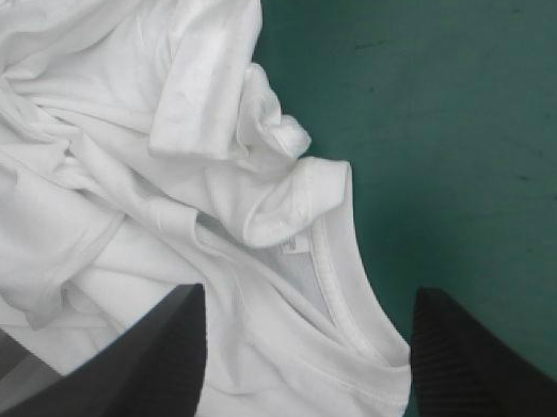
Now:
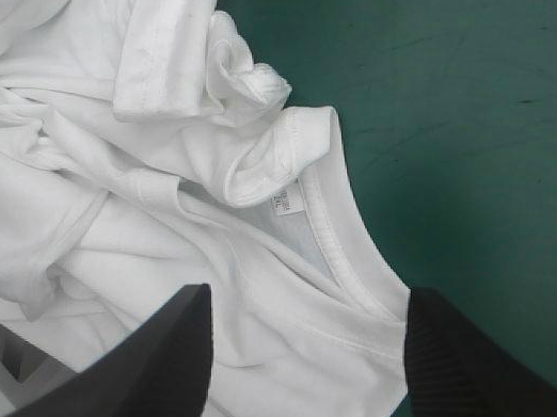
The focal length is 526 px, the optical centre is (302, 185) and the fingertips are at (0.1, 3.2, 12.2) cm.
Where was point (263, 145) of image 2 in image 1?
[281, 191]
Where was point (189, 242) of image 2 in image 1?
[197, 271]
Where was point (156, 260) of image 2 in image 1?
[163, 284]
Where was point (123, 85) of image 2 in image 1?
[160, 124]
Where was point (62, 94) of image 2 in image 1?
[93, 119]
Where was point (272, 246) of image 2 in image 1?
[276, 283]
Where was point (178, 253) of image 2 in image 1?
[186, 279]
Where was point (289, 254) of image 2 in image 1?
[291, 291]
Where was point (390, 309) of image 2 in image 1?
[381, 354]
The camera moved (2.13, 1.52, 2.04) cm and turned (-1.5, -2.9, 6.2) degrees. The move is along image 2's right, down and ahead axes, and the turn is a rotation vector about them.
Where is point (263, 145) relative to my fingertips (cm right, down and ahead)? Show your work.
In image 1: (281, 191)
Lens distortion: small
With the camera's turn undone = (281, 191) rotated by (1.5, 2.9, -6.2) degrees = (308, 178)
Shift in x = 308 − 263 = 45 px
Pixels from centre = 308 − 302 = 6 px
Depth = (focal length × move right − pixels from centre × move ahead) / shift = (526 × 2.13 − 6 × 2.04) / 45 = (1120.38 − 12.24) / 45 = 1108.14 / 45 = 24.6 cm
Right of the camera = (x − centre x) × depth / focal length = (263 − 302) × 24.6 / 526 = -1.8 cm
Down from the camera = (y − centre y) × depth / focal length = (145 − 185) × 24.6 / 526 = -1.9 cm
From the fingertips = (right, down, depth) − fingertips = (-1.8, -1.9, 24.6) − (0.1, 3.2, 12.2) = (-1.9, -5.1, 12.4) cm
If I closed now, would that point be between the fingertips? no
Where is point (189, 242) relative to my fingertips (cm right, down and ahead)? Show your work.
In image 1: (197, 271)
Lens distortion: small
With the camera's turn undone = (197, 271) rotated by (1.5, 2.9, -6.2) degrees = (234, 266)
Shift in x = 234 − 189 = 45 px
Pixels from centre = 234 − 302 = -68 px
Depth = (focal length × move right − pixels from centre × move ahead) / shift = (526 × 2.13 − (-68) × 2.04) / 45 = (1120.38 − (-138.72)) / 45 = 1259.1 / 45 = 28.0 cm
Right of the camera = (x − centre x) × depth / focal length = (189 − 302) × 28.0 / 526 = -6.0 cm
Down from the camera = (y − centre y) × depth / focal length = (242 − 185) × 28.0 / 526 = 3.0 cm
From the fingertips = (right, down, depth) − fingertips = (-6.0, 3.0, 28.0) − (0.1, 3.2, 12.2) = (-6.1, -0.2, 15.8) cm
If I closed now, would that point be between the fingertips? no
